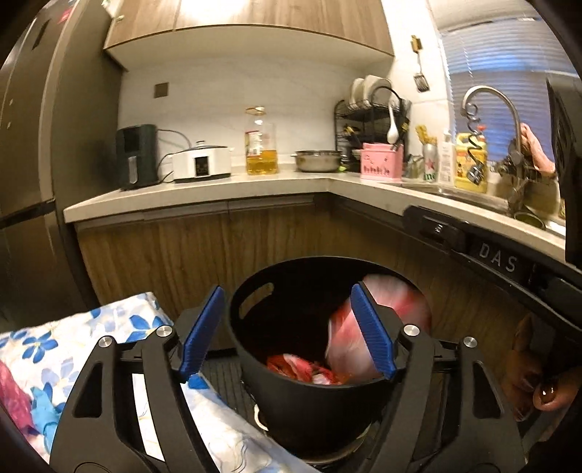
Prompt: Estimate how far from the lens the black round bin at (291, 411) is.
Response: around 150 millimeters

Prompt: Given the point at (353, 126) and the blue floral cloth at (109, 328), return the one farther from the camera.
Response: the point at (353, 126)

Prompt: Depth check: which is nearer the camera, the point at (171, 334) or the point at (281, 339)?
Response: the point at (171, 334)

Prompt: The point at (307, 342) is how far from the camera?
Response: around 347 millimeters

Prompt: How far does the camera sit from the point at (232, 186)?
Response: around 664 millimeters

Prompt: How far is the point at (306, 183) from me, looking through this camera?
Response: around 727 millimeters

Prompt: the camera and the point at (458, 124) less than 300 millimeters apart?
Response: no

Prompt: Find the distance between the blue floral cloth at (109, 328) and the black round bin at (291, 411).
Response: around 317 millimeters

